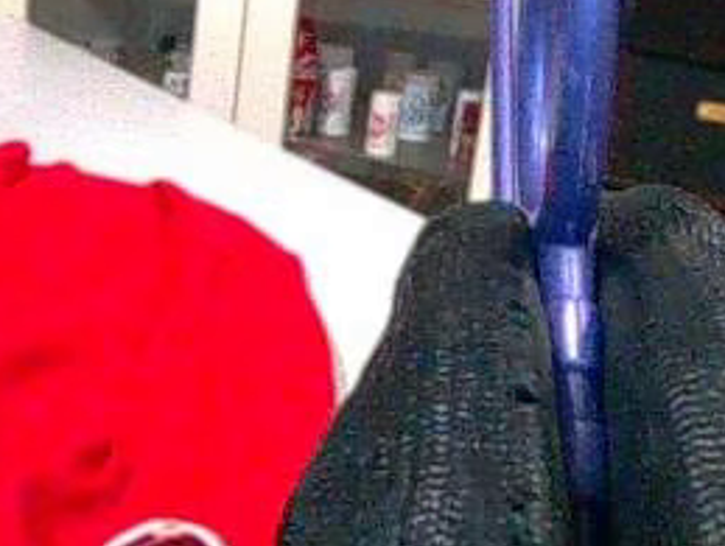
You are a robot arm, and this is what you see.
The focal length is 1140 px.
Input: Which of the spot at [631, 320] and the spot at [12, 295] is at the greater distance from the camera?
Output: I think the spot at [12, 295].
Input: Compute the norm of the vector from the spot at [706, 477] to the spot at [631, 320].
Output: Straight line: 19 mm.
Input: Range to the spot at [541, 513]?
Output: Approximately 62 mm.
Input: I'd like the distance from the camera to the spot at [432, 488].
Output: Maybe 63 mm.
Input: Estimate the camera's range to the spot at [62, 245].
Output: I'd estimate 525 mm.
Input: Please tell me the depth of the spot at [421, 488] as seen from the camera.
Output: Approximately 63 mm.
